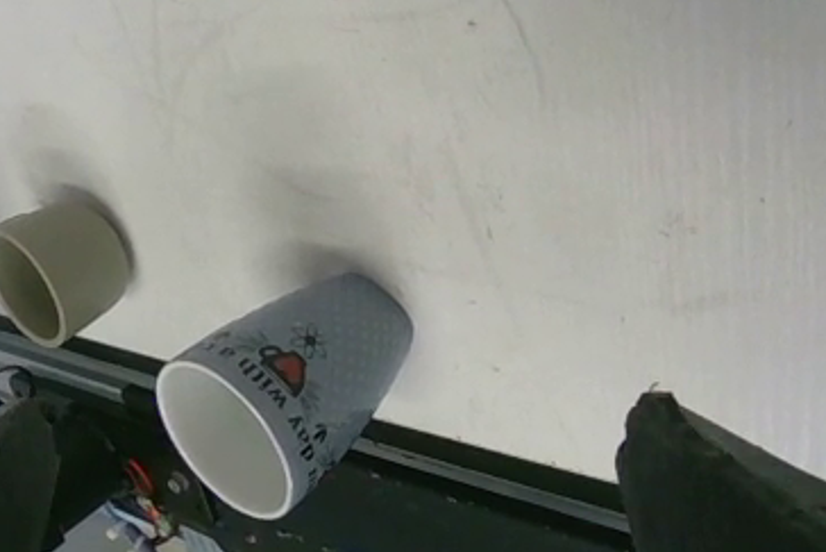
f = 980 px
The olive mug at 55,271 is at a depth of 0.469 meters.
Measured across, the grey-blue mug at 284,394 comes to 0.063 meters.
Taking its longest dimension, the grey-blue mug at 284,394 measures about 0.103 meters.
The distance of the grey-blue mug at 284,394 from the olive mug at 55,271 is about 0.183 meters.
